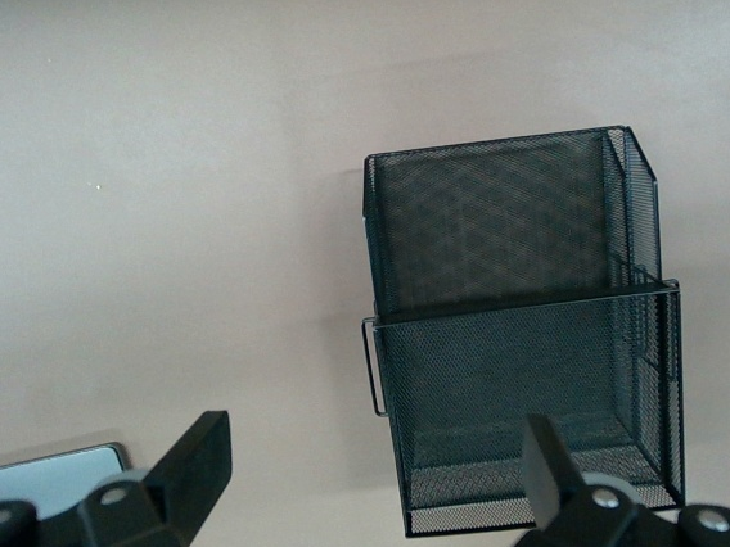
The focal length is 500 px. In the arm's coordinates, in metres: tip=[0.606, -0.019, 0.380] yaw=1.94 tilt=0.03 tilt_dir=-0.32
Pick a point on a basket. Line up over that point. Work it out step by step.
Basket: pixel (469, 333)
Spot straight below the gripper: (408, 251)
Error right in the picture ≈ 0.067 m
Error up in the picture ≈ -0.092 m
Picture right, in the arm's axes = (cos(yaw), sin(yaw)) = (cos(1.94), sin(1.94)) = (-0.361, 0.933)
Picture up, in the arm's axes = (-sin(yaw), cos(yaw)) = (-0.933, -0.361)
Move = error right · picture right + error up · picture up = 0.067 · (-0.361, 0.933) + (-0.092) · (-0.933, -0.361) = (0.062, 0.096) m
Target = tip + move = (0.606, -0.019) + (0.062, 0.096) = (0.668, 0.077) m
Length of the move = √(0.062² + 0.096²) = 0.114 m
Lined up already (within 0.02 m)? 0.114 ≥ 0.02, so no
